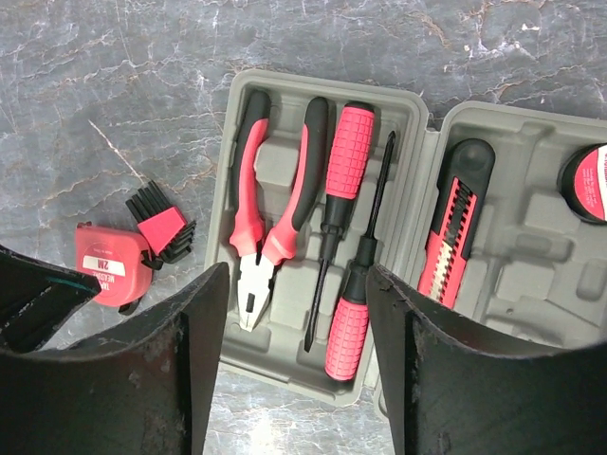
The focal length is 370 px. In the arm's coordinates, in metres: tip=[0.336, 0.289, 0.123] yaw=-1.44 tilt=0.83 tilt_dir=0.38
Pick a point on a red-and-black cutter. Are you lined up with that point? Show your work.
Red-and-black cutter: at (469, 161)
Spot straight below the gripper: (333, 244)
Gap right in the picture ≈ 0.078 m
Gap up in the picture ≈ 0.050 m
Picture right, in the arm's axes = (cos(yaw), sin(yaw)) = (cos(-1.44), sin(-1.44)) = (0.130, -0.991)
Picture up, in the arm's axes = (-sin(yaw), cos(yaw)) = (0.991, 0.130)
Move = gap right · picture right + gap up · picture up = 0.078 · (0.130, -0.991) + 0.050 · (0.991, 0.130) = (0.060, -0.071) m
Goal = tip + move = (0.336, 0.289) + (0.060, -0.071) = (0.396, 0.218) m
Distance to move = √(0.060² + (-0.071)²) = 0.093 m
Lined up (within 0.02 m)? 0.093 ≥ 0.02, so no
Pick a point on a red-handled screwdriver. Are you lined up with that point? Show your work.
Red-handled screwdriver: at (351, 319)
Spot straight below the gripper: (333, 244)
Gap right in the picture ≈ 0.012 m
Gap up in the picture ≈ -0.047 m
Picture right, in the arm's axes = (cos(yaw), sin(yaw)) = (cos(-1.44), sin(-1.44)) = (0.130, -0.991)
Picture up, in the arm's axes = (-sin(yaw), cos(yaw)) = (0.991, 0.130)
Move = gap right · picture right + gap up · picture up = 0.012 · (0.130, -0.991) + (-0.047) · (0.991, 0.130) = (-0.045, -0.018) m
Goal = tip + move = (0.336, 0.289) + (-0.045, -0.018) = (0.291, 0.271) m
Distance to move = √((-0.045)² + (-0.018)²) = 0.048 m
Lined up (within 0.02 m)? 0.048 ≥ 0.02, so no
